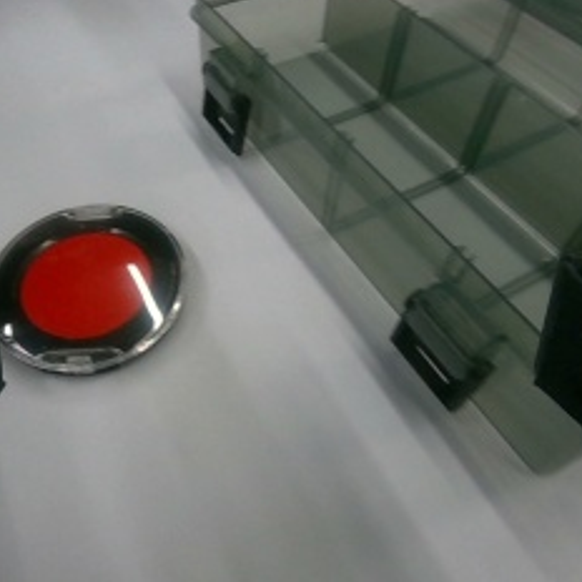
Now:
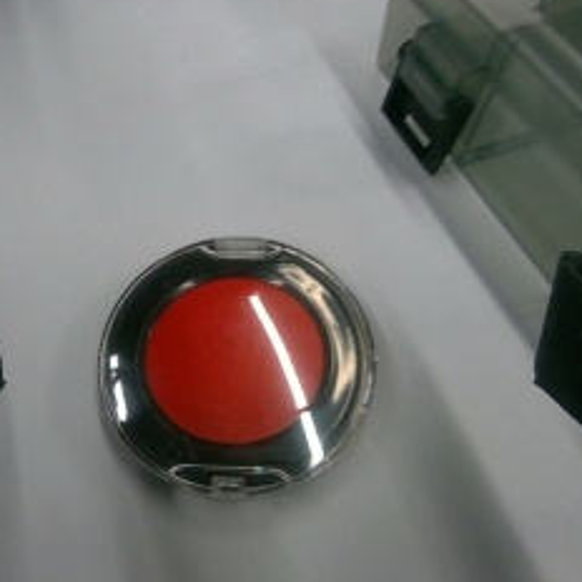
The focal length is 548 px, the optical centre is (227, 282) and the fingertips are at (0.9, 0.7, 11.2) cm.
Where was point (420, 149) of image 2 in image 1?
[228, 138]
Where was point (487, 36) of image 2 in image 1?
[249, 53]
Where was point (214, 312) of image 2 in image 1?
[72, 257]
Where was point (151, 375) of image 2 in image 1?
[25, 302]
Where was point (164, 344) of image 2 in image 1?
[35, 282]
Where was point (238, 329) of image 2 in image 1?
[91, 267]
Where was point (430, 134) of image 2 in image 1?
[232, 126]
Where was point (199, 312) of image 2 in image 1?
[61, 258]
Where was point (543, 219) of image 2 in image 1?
[317, 182]
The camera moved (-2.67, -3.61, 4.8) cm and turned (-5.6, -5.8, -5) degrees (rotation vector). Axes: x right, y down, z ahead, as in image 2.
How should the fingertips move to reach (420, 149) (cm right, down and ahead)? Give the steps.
Match in image 1: (228, 138)
Lens distortion: small
Without the rotation = (228, 138) rotated by (5.6, 5.8, 5) degrees = (300, 81)
Parallax in x = 300 − 420 = -120 px
Pixels from centre = 300 − 227 = 73 px
Depth = (focal length × move right − pixels from centre × move ahead) / parallax = (548 × (-2.67) − 73 × 4.8) / (-120) = (-1463.16 − 350.4) / (-120) = -1813.56 / (-120) = 15.1 cm
Right of the camera = (x − centre x) × depth / focal length = (420 − 227) × 15.1 / 548 = 5.3 cm
Down from the camera = (y − centre y) × depth / focal length = (149 − 282) × 15.1 / 548 = -3.7 cm
Offset = (right, down, depth) − fingertips = (5.3, -3.7, 15.1) − (0.9, 0.7, 11.2) = (4.4, -4.4, 3.9) cm
Would closing now pinch that exact spot? no
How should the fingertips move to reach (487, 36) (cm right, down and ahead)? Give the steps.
Match in image 1: (249, 53)
Lens distortion: small
Without the rotation = (249, 53) rotated by (5.6, 5.8, 5) degrees = (331, -10)
Parallax in x = 331 − 487 = -156 px
Pixels from centre = 331 − 227 = 104 px
Depth = (focal length × move right − pixels from centre × move ahead) / parallax = (548 × (-2.67) − 104 × 4.8) / (-156) = (-1463.16 − 499.2) / (-156) = -1962.36 / (-156) = 12.6 cm
Right of the camera = (x − centre x) × depth / focal length = (487 − 227) × 12.6 / 548 = 6.0 cm
Down from the camera = (y − centre y) × depth / focal length = (36 − 282) × 12.6 / 548 = -5.7 cm
Offset = (right, down, depth) − fingertips = (6.0, -5.7, 12.6) − (0.9, 0.7, 11.2) = (5.1, -6.4, 1.4) cm
Would closing now pinch that exact spot? no
